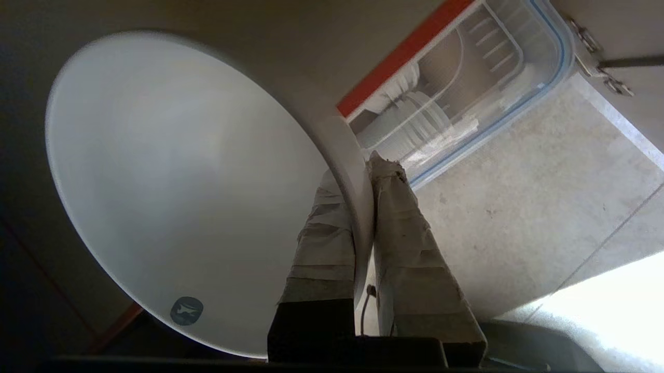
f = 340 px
depth reading for pixel 543,263 - 64 centimeters
pixel 596,89 depth (from camera) - 48 centimeters
straight-line distance pixel 596,89 to pixel 543,263 - 33 centimeters
pixel 125,84 range from camera - 10 centimeters
pixel 650,170 camera depth - 53 centimeters
distance from pixel 450,105 to pixel 125,84 - 34 centimeters
